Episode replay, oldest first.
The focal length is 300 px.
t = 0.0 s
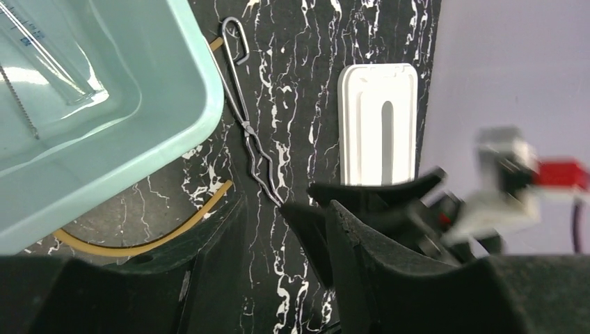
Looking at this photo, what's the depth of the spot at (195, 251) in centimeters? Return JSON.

{"result_cm": 8.3}

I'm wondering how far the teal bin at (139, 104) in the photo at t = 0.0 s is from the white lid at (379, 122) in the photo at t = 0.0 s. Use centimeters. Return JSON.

{"result_cm": 38.9}

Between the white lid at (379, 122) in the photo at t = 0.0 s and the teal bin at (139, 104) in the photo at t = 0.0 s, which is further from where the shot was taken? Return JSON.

{"result": "white lid"}

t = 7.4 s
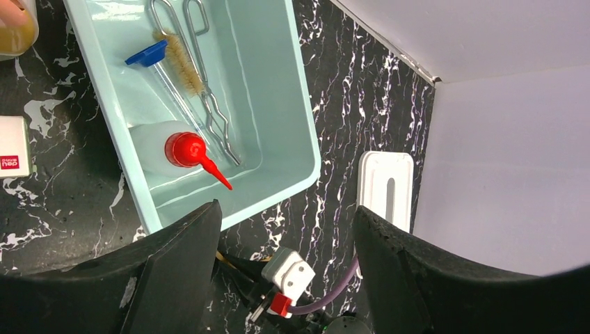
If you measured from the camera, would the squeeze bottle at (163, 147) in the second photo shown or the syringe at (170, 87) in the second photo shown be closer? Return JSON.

{"result": "squeeze bottle"}

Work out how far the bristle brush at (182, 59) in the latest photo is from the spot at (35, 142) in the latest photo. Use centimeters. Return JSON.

{"result_cm": 18.5}

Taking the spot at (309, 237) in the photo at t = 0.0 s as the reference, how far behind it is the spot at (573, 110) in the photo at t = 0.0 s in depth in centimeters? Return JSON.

{"result_cm": 25.6}

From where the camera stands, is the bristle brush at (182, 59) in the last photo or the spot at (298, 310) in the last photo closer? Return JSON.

{"result": "spot at (298, 310) in the last photo"}

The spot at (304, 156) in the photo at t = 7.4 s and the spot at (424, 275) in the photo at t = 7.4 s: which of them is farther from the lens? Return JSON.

{"result": "spot at (304, 156) in the photo at t = 7.4 s"}

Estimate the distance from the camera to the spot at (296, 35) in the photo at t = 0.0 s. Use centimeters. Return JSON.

{"result_cm": 38.8}

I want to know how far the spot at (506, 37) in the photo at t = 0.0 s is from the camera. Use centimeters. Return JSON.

{"result_cm": 56.4}

